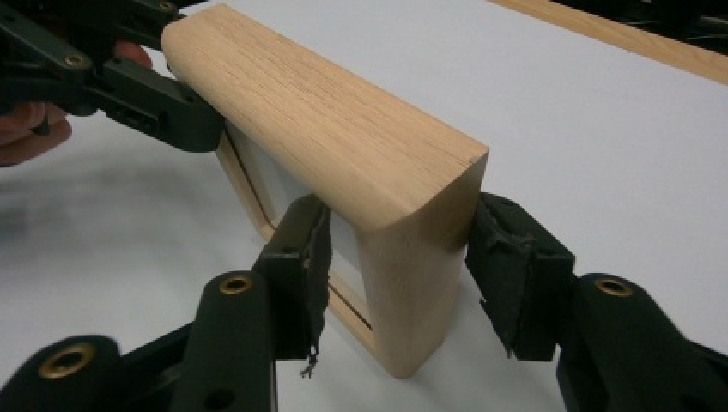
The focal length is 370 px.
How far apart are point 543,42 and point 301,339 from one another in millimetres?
374

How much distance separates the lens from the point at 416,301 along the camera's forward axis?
0.100 m

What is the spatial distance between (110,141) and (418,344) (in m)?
0.277

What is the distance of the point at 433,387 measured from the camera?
16.1 cm

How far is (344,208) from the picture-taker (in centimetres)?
8.0

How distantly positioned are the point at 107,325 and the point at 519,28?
413 millimetres

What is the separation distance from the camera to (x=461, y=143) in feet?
0.269

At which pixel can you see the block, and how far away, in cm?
(327,129), 8.5 cm

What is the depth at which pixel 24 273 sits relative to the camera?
0.208 metres

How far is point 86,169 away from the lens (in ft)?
0.864

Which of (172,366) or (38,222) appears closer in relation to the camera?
(172,366)

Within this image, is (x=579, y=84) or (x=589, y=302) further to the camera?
(x=579, y=84)

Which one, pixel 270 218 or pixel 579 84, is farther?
pixel 579 84

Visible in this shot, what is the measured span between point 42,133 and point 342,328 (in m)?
0.165

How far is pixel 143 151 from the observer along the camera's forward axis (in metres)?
0.272

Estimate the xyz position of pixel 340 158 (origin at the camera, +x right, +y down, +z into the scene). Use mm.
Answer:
(-5, -10, 79)

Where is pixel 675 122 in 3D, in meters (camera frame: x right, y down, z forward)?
(0.222, -0.060, 0.262)

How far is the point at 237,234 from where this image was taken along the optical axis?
219 mm
